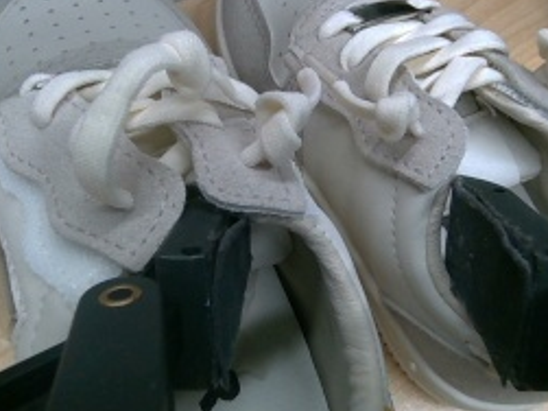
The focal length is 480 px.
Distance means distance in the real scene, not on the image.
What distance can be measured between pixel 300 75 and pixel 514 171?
0.199 ft

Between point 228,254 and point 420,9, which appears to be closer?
point 228,254

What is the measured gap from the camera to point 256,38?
137 mm

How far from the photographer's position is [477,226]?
8.2 centimetres

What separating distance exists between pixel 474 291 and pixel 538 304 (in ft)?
0.050

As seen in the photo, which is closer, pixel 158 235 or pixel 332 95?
pixel 158 235

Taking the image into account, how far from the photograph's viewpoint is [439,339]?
0.105 m

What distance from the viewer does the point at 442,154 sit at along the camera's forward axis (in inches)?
3.55

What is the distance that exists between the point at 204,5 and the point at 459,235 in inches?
5.33

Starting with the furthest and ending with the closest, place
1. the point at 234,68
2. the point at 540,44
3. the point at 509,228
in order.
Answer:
1. the point at 234,68
2. the point at 540,44
3. the point at 509,228

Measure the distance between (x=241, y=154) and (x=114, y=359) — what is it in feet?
0.138

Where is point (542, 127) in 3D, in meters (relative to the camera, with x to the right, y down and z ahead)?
(0.066, -0.019, 0.111)

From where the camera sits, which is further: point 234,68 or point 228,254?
point 234,68

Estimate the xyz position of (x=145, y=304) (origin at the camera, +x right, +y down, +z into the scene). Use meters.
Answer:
(-0.017, 0.014, 0.067)

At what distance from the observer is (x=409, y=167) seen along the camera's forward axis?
97 mm

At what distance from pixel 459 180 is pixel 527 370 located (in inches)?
1.37

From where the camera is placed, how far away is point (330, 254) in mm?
87

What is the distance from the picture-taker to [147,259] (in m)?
0.077

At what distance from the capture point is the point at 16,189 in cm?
8.7

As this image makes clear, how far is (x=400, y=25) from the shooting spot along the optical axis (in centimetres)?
11.9

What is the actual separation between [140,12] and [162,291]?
0.276ft

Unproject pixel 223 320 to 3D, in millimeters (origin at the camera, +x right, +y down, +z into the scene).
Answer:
(-8, 18, 77)

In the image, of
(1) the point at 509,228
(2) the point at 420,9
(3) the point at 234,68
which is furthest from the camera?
(3) the point at 234,68
